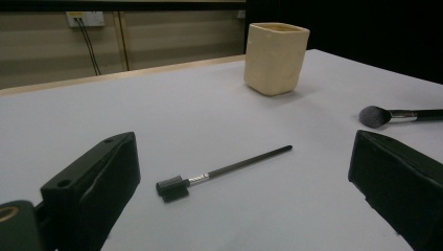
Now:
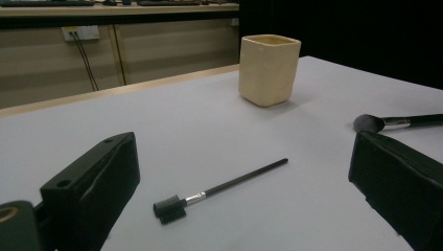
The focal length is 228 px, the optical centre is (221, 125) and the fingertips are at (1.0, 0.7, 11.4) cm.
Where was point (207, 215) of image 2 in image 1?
[210, 196]
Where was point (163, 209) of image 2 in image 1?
[166, 188]
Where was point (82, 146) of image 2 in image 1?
[84, 127]
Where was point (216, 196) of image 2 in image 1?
[219, 178]
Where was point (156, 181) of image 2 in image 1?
[157, 162]
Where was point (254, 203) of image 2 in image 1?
[257, 187]
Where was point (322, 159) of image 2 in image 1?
[326, 148]
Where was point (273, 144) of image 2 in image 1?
[277, 132]
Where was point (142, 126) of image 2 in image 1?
[145, 110]
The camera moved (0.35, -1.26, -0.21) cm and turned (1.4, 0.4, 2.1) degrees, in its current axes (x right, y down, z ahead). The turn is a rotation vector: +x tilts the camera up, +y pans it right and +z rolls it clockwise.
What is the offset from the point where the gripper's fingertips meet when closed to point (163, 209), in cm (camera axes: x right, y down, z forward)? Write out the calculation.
Same point in image 1: (166, 188)
Lens distortion: small
Without the rotation = (166, 188) rotated by (-1.4, -0.4, -2.1) degrees = (166, 196)
Parallax in y = 196 − 209 = -13 px
Pixels from centre = 196 − 125 = 71 px
Depth = (focal length × move down − pixels from centre × move ahead) ÷ parallax = (228 × (-1.26) − 71 × (-0.21)) ÷ (-13) = (-287.28 − (-14.91)) ÷ (-13) = -272.37 ÷ (-13) = 21.0 cm
Right of the camera = (x − centre x) × depth ÷ focal length = (163 − 221) × 21.0 ÷ 228 = -5.3 cm
Down from the camera = (y − centre y) × depth ÷ focal length = (209 − 125) × 21.0 ÷ 228 = 7.7 cm
Offset = (right, down, depth) − fingertips = (-5.3, 7.7, 21.0) − (1.0, 0.7, 11.4) = (-6.3, 7.0, 9.6) cm
Between the fingers? no
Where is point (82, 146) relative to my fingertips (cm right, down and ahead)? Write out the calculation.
Same point in image 1: (84, 127)
Lens distortion: small
Without the rotation = (84, 127) rotated by (-1.4, -0.4, -2.1) degrees = (82, 138)
Parallax in y = 138 − 146 = -8 px, too small to triangulate
Depth ≈ 29.4 cm
Right of the camera ≈ -18.2 cm
Down from the camera ≈ 2.8 cm
Offset = (right, down, depth) − fingertips = (-18.2, 2.8, 29.4) − (1.0, 0.7, 11.4) = (-19.2, 2.1, 18.0) cm
Between the fingers? no
